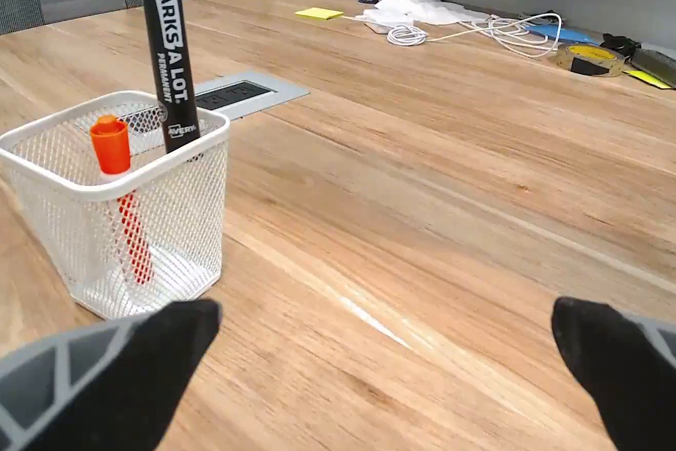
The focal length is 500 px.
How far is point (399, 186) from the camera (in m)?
0.443
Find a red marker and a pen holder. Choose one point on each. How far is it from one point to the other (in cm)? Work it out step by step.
Red marker: pixel (109, 133), depth ~ 23.8 cm
Pen holder: pixel (90, 218), depth ~ 21.3 cm
Difference in the image plane ~ 4.1 cm
Depth difference = 23.8 - 21.3 = 2.5 cm
Total distance = sqrt(difference in the image plane**2 + depth difference**2) = sqrt(4.1**2 + 2.5**2) = 4.8 cm
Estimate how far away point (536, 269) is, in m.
0.355
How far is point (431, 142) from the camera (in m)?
0.528
